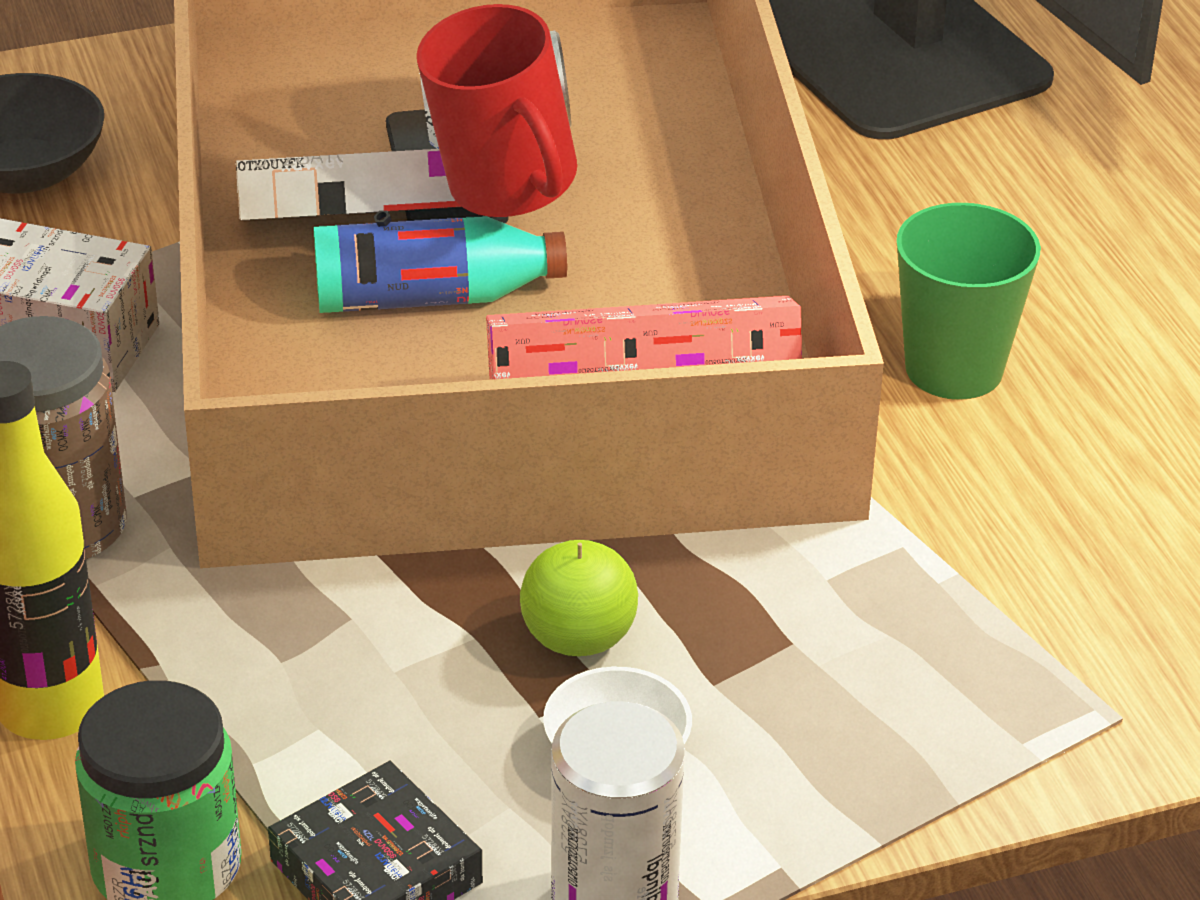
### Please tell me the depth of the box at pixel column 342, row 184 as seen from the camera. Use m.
The box at pixel column 342, row 184 has a depth from the camera of 1.92 m.

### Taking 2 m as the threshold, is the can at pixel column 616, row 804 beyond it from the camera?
no

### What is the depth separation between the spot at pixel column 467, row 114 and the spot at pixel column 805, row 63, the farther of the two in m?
Relative to the spot at pixel column 467, row 114, the spot at pixel column 805, row 63 is further back by 0.34 m.

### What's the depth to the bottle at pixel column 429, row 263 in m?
The camera depth at the bottle at pixel column 429, row 263 is 1.89 m.

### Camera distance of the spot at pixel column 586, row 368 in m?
The camera sees the spot at pixel column 586, row 368 at a depth of 1.77 m.

